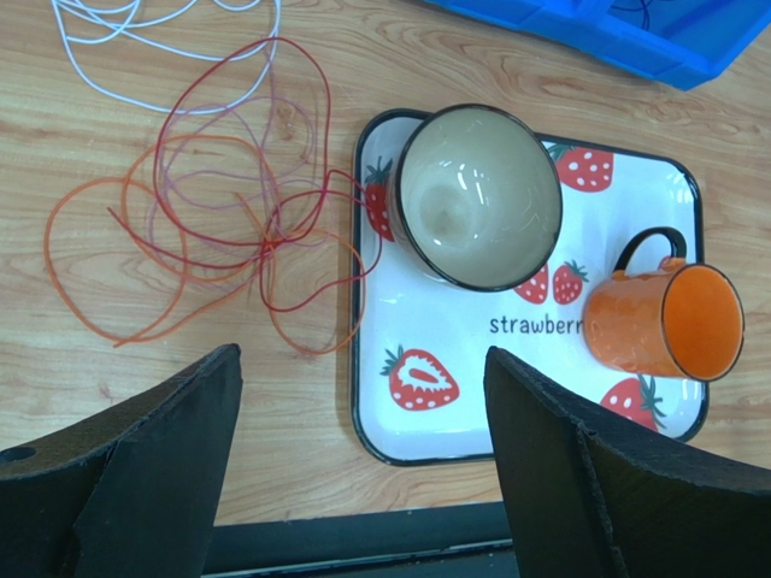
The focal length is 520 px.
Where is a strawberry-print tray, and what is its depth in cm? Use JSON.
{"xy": [434, 324], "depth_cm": 40.6}
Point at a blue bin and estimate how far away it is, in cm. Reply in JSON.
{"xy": [698, 48], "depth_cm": 47.6}
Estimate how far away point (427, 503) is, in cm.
39.7
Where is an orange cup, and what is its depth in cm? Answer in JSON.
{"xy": [661, 319], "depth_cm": 37.7}
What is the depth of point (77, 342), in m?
0.323
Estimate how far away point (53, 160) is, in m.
0.325
